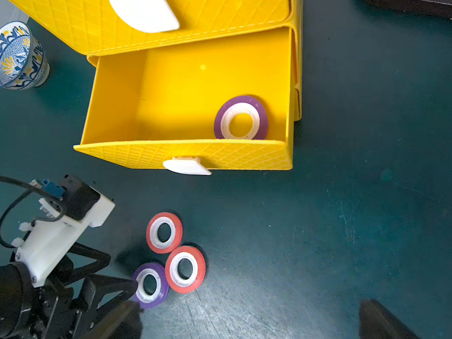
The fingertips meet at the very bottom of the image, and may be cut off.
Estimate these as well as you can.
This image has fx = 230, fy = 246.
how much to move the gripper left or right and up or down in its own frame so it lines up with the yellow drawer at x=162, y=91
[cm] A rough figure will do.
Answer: Move 11 cm to the left and 5 cm up.
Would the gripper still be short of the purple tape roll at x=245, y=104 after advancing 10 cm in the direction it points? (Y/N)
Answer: Y
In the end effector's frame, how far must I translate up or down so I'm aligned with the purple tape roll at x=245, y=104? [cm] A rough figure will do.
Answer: You'd move 4 cm up.
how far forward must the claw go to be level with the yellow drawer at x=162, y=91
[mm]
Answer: Close to 278 mm.
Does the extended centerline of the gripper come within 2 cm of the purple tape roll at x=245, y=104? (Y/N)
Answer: N
